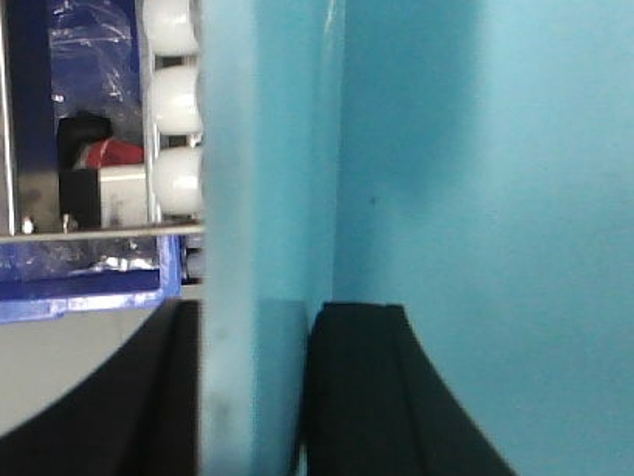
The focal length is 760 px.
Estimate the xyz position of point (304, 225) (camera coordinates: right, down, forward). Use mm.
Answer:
(-2, -2, 134)

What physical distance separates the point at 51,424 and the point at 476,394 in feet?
0.47

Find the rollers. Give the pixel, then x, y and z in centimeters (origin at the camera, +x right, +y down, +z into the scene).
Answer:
(171, 51), at (-4.2, -5.4, 21.5)

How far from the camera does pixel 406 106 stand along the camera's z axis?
200 millimetres

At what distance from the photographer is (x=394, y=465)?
7.8 centimetres

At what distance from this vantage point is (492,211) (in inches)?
7.64

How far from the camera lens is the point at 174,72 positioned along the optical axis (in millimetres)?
210

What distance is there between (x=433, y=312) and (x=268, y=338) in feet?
0.39

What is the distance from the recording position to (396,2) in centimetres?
20.2

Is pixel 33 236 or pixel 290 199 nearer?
pixel 290 199

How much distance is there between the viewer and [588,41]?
0.641ft

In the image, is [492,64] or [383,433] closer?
[383,433]

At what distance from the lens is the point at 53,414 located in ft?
0.27

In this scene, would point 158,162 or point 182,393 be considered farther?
point 158,162

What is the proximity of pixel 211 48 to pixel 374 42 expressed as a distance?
0.13m

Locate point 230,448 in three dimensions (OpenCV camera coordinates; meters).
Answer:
(-0.009, 0.021, 0.079)

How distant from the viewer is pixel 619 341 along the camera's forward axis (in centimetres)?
19.8

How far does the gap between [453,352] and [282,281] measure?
11.0 centimetres
